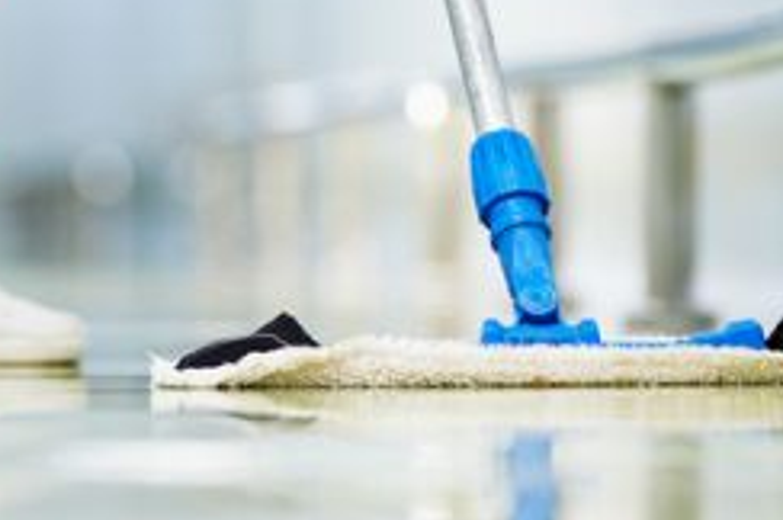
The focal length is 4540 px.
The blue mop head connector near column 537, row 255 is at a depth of 2.7 meters.
